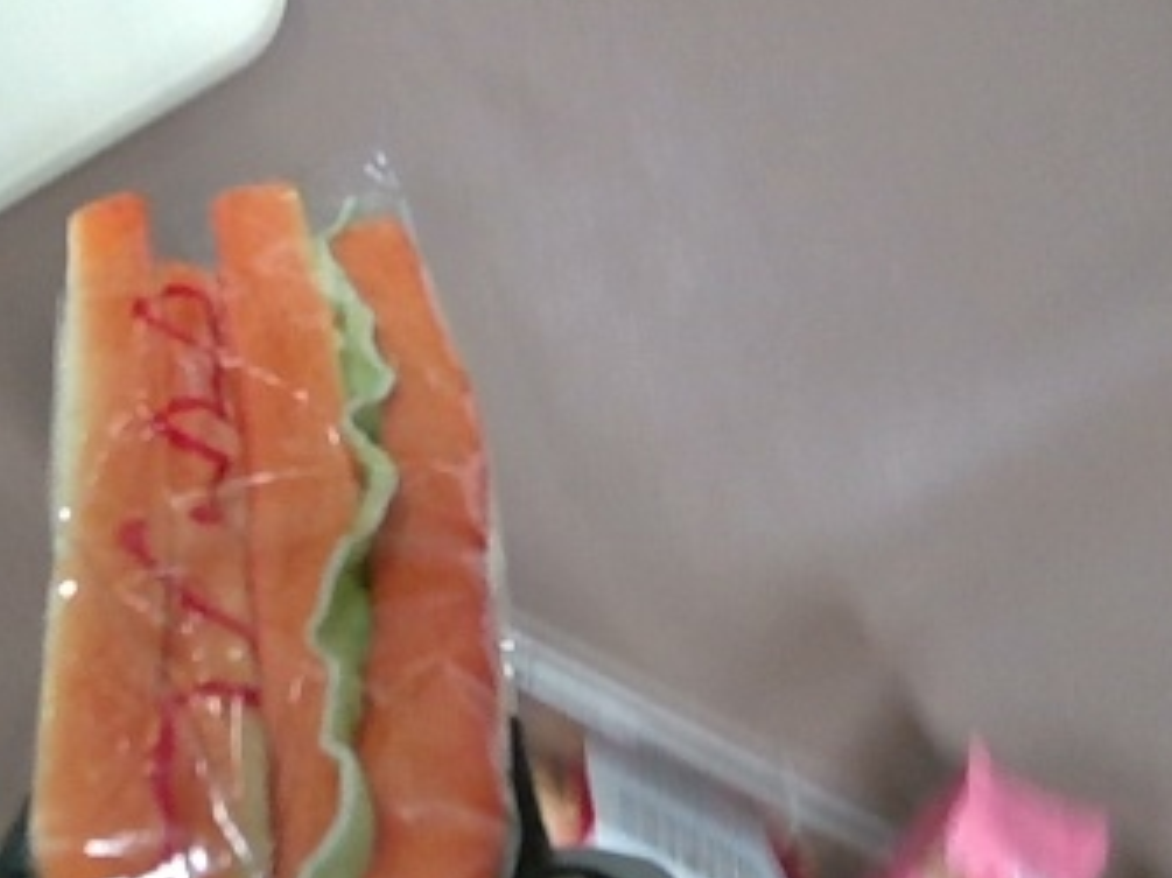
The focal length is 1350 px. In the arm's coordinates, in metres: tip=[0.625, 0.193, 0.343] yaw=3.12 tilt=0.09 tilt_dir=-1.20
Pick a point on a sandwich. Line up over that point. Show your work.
Sandwich: at (264, 662)
Spot straight below the gripper: (305, 776)
Gap right in the image ≈ 0.001 m
Gap up in the image ≈ 0.023 m
Image right, in the arm's axes = (cos(yaw), sin(yaw)) = (cos(3.12), sin(3.12)) = (-1.000, 0.022)
Image up, in the arm's axes = (-sin(yaw), cos(yaw)) = (-0.022, -1.000)
Move = gap right · image right + gap up · image up = 0.001 · (-1.000, 0.022) + 0.023 · (-0.022, -1.000) = (-0.002, -0.023) m
Goal = tip + move = (0.625, 0.193) + (-0.002, -0.023) = (0.623, 0.170) m
Distance to move = √((-0.002)² + (-0.023)²) = 0.023 m
Lined up already (within 0.02 m)? 0.023 ≥ 0.02, so no
